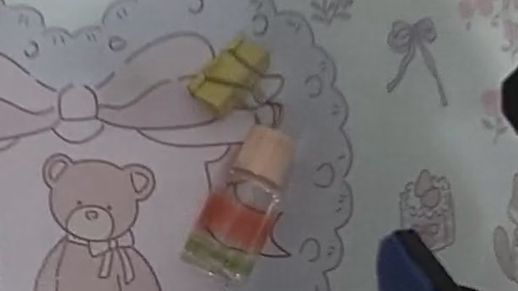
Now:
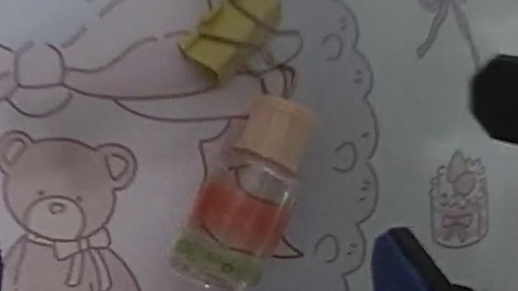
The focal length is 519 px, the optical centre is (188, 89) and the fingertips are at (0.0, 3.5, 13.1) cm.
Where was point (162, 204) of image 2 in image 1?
[175, 212]
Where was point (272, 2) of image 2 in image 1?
[263, 52]
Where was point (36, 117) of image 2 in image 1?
[75, 143]
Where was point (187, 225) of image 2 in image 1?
[195, 229]
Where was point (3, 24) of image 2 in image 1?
[48, 69]
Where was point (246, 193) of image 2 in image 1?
[243, 204]
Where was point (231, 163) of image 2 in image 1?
[230, 179]
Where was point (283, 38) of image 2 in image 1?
[270, 80]
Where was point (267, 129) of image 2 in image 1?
[257, 153]
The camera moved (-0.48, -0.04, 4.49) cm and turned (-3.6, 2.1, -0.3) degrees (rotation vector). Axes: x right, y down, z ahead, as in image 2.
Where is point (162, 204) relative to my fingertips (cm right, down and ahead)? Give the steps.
Match in image 1: (175, 212)
Lens distortion: small
With the camera's turn undone = (175, 212) rotated by (3.6, -2.1, 0.3) degrees = (156, 178)
Parallax in y = 178 - 204 = -26 px
Pixels from centre = 178 - 89 = 89 px
Depth = (focal length * move down - pixels from centre * move ahead) / parallax = (519 * (-0.04) - 89 * 4.49) / (-26) = (-20.76 - 399.61) / (-26) = -420.37 / (-26) = 16.2 cm
Right of the camera = (x - centre x) * depth / focal length = (162 - 188) * 16.2 / 519 = -0.8 cm
Down from the camera = (y - centre y) * depth / focal length = (204 - 89) * 16.2 / 519 = 3.6 cm
From the fingertips = (right, down, depth) - fingertips = (-0.8, 3.6, 16.2) - (0.0, 3.5, 13.1) = (-0.8, 0.1, 3.1) cm
Is that point where the fingertips would close? no
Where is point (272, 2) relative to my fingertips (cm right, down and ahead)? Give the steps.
Match in image 1: (263, 52)
Lens distortion: small
With the camera's turn undone = (263, 52) rotated by (3.6, -2.1, 0.3) degrees = (244, 20)
Parallax in x = 244 - 272 = -28 px
Pixels from centre = 244 - 188 = 56 px
Depth = (focal length * move right - pixels from centre * move ahead) / parallax = (519 * (-0.48) - 56 * 4.49) / (-28) = (-249.12 - 251.44) / (-28) = -500.56 / (-28) = 17.9 cm
Right of the camera = (x - centre x) * depth / focal length = (272 - 188) * 17.9 / 519 = 2.9 cm
Down from the camera = (y - centre y) * depth / focal length = (2 - 89) * 17.9 / 519 = -3.0 cm
From the fingertips = (right, down, depth) - fingertips = (2.9, -3.0, 17.9) - (0.0, 3.5, 13.1) = (2.9, -6.5, 4.8) cm
Is that point where the fingertips would close? no
